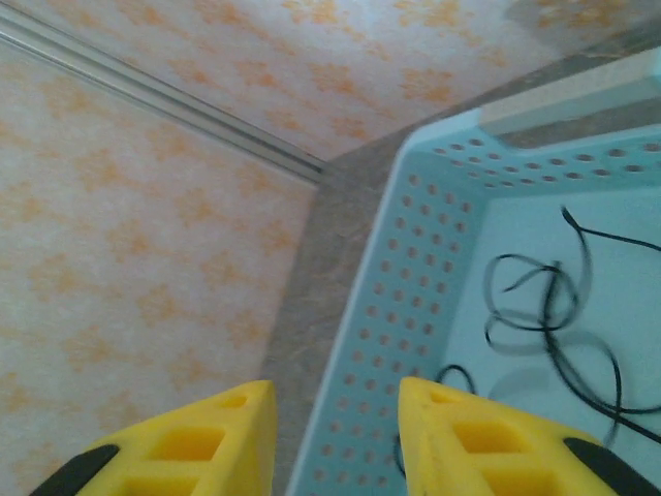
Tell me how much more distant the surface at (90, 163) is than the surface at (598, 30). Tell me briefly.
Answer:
by 9.7 inches
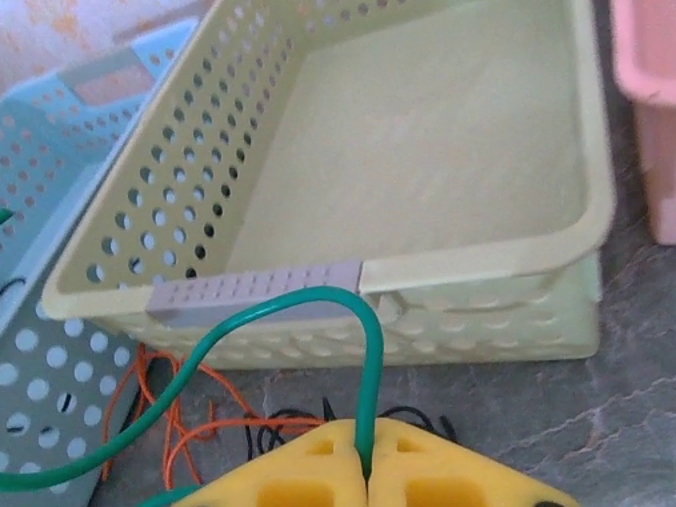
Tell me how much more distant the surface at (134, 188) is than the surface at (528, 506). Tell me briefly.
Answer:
by 7.6 inches
